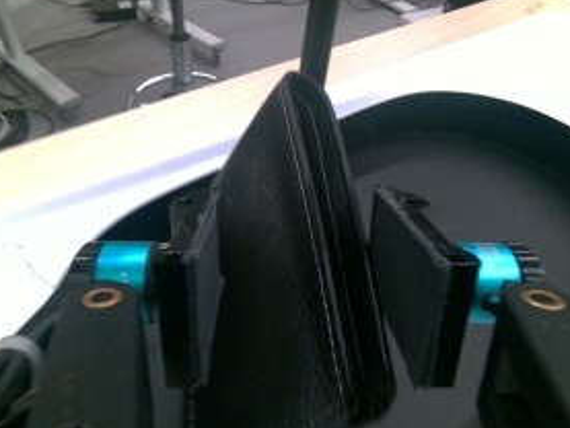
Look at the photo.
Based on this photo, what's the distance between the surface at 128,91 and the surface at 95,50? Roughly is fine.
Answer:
around 33 centimetres
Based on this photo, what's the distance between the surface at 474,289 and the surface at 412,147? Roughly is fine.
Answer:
around 21 centimetres
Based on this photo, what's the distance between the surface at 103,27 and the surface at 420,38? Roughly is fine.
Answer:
around 166 centimetres
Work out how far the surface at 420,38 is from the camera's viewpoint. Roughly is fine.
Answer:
around 42 centimetres
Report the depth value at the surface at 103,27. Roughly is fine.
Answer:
around 173 centimetres
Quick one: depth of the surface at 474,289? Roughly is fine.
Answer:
around 8 centimetres
